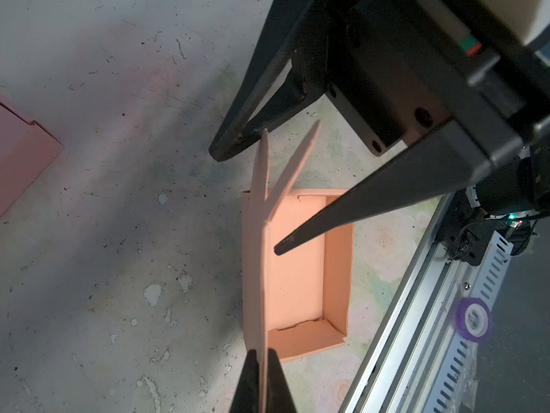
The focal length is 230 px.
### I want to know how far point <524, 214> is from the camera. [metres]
~0.390 m

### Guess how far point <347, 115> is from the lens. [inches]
~5.7 in

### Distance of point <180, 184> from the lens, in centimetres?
~27.3 cm

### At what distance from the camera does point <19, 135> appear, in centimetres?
~20.6 cm

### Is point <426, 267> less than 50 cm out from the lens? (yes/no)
Yes

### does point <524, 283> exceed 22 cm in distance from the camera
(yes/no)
Yes

